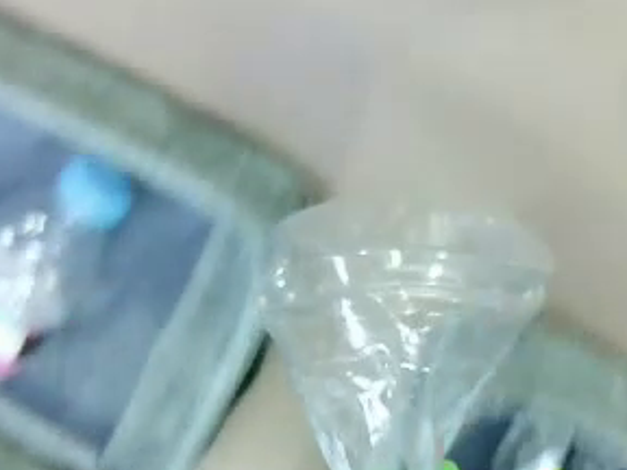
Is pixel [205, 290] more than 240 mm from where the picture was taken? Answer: Yep
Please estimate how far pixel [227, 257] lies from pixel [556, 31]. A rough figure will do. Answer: That's roughly 176 mm.
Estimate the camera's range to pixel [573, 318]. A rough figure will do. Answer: Somewhere near 357 mm.
